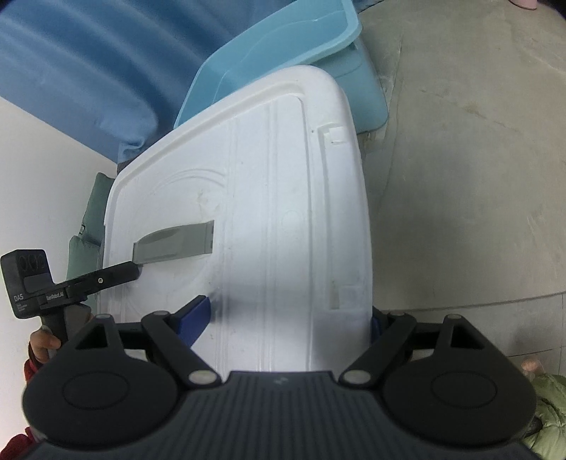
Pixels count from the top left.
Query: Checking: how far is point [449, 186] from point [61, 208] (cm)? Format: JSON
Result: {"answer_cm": 155.7}
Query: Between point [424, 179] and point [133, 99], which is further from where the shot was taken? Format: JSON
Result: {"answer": "point [133, 99]"}
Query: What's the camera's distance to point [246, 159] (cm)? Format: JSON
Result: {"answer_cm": 15.8}
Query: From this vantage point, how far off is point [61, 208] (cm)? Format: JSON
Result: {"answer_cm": 102.0}
